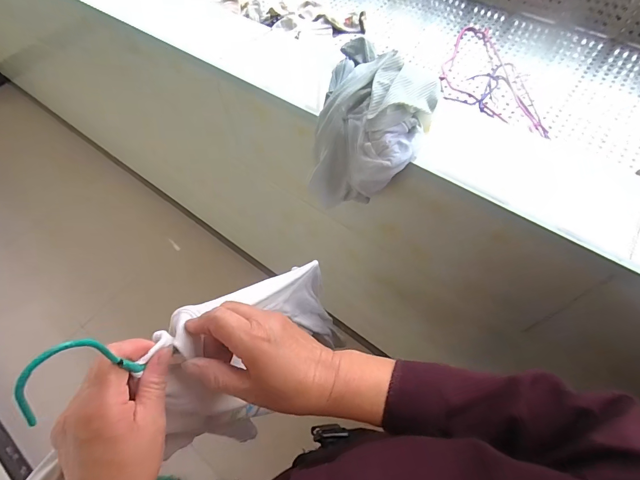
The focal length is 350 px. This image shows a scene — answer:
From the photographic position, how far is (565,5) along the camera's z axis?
0.77m

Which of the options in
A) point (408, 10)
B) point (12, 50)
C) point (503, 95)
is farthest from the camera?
point (12, 50)

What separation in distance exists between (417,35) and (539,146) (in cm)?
39.7

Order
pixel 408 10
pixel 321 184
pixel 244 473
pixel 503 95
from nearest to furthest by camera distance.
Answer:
1. pixel 321 184
2. pixel 503 95
3. pixel 408 10
4. pixel 244 473

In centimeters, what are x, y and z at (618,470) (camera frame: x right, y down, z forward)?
(16.6, 12.8, 19.4)

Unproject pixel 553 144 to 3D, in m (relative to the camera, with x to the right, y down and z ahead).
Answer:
(0.423, -0.172, 0.633)

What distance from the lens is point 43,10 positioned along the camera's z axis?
1788mm

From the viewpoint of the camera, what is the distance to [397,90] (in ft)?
1.40

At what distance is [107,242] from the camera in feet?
5.73

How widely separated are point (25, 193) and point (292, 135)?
2.08 metres

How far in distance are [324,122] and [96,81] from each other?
215.6 centimetres

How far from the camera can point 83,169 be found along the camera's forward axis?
2109mm

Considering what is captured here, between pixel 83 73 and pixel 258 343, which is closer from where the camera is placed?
pixel 258 343

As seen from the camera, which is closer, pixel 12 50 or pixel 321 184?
pixel 321 184

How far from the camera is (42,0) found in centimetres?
176.9

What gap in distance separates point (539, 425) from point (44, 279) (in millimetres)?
1825

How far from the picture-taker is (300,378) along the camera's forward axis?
265 mm

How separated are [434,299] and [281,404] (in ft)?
1.52

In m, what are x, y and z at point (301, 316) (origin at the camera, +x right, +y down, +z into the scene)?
(-0.023, 0.099, 0.452)

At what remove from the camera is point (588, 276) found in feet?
1.23

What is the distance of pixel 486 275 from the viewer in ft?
1.67

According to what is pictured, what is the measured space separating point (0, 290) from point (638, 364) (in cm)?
196.2

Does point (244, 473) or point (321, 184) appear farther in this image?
point (244, 473)
